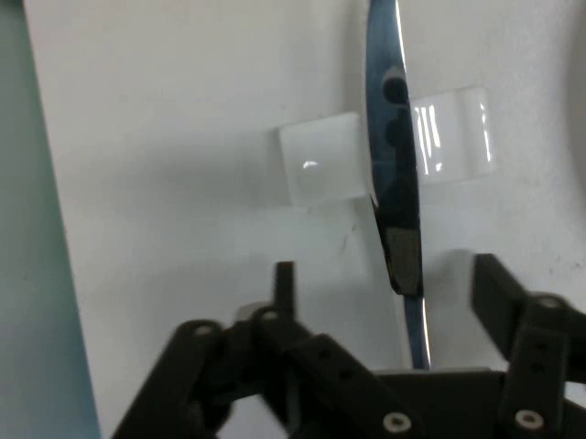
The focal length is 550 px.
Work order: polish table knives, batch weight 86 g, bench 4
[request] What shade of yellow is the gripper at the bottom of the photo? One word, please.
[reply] Black
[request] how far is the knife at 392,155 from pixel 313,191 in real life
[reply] approximately 3.2 centimeters
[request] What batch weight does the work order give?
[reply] The work order gives a batch weight of 86 g.
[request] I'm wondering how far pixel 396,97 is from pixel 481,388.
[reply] approximately 11.5 centimeters
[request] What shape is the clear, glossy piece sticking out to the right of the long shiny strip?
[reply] It is roughly rectangular.
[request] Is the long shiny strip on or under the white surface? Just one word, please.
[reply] On
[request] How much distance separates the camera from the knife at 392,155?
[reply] approximately 19.6 centimeters
